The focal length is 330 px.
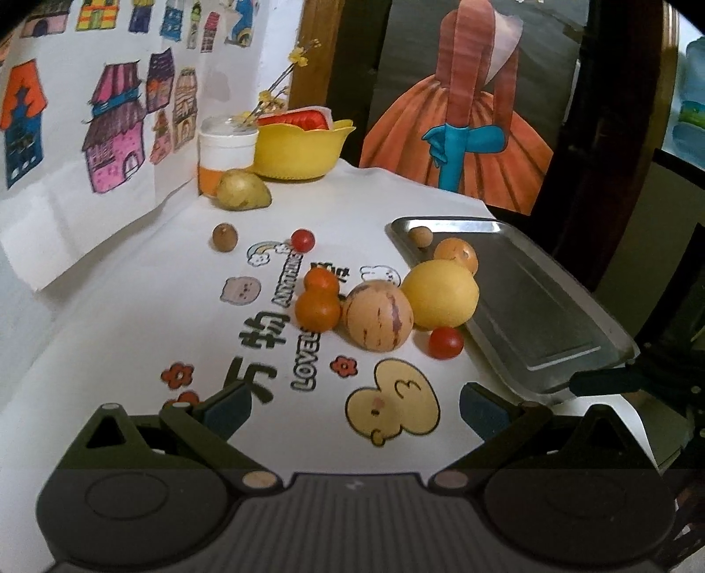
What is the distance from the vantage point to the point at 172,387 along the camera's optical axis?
0.170m

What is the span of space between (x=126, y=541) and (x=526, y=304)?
1.177 ft

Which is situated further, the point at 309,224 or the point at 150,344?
the point at 309,224

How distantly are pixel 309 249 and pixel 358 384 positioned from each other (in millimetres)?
167

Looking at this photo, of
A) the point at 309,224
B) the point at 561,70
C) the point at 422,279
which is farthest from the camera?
the point at 561,70

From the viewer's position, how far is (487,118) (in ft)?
2.508

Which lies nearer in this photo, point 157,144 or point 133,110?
point 133,110

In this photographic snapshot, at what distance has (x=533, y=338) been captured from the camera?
10.68 inches

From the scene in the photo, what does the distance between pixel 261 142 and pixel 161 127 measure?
7.67 inches

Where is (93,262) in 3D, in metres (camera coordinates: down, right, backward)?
(-0.038, -0.225, -0.212)

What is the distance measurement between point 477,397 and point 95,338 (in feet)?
0.795

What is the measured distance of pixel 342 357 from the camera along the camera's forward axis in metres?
0.218

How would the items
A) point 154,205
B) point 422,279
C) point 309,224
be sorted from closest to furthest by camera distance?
point 422,279, point 154,205, point 309,224

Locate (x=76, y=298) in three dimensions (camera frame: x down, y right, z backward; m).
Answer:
(-0.006, -0.225, -0.191)

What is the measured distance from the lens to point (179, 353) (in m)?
0.191

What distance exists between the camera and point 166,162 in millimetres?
284

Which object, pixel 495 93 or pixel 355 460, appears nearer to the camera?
pixel 355 460

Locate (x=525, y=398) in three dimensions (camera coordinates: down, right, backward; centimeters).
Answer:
(6.4, 11.9, -20.0)

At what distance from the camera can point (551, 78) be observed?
0.665 m

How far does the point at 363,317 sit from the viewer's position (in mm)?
212

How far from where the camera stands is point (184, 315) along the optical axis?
220 millimetres

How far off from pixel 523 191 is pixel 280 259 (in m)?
0.917

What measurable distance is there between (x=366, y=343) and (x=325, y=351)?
1.11 inches
